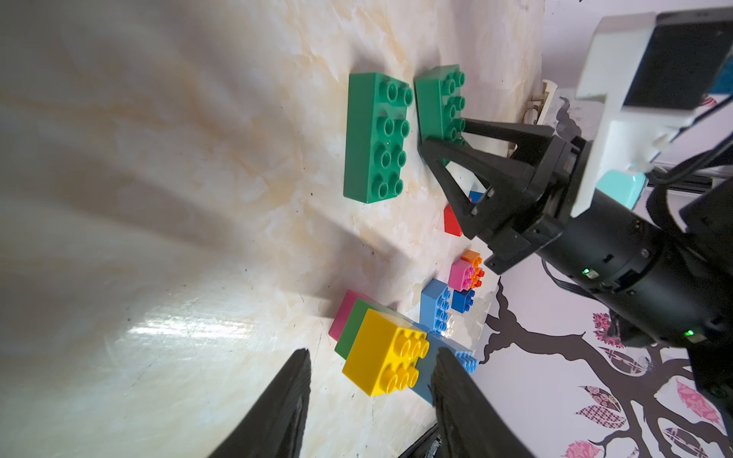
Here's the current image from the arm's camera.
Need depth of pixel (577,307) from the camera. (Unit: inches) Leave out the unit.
26.9
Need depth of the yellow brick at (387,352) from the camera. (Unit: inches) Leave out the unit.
4.7
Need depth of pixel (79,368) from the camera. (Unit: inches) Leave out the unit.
3.1
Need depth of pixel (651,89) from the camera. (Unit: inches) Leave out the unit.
4.4
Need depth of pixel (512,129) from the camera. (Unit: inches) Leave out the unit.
7.7
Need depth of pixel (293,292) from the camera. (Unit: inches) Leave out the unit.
5.5
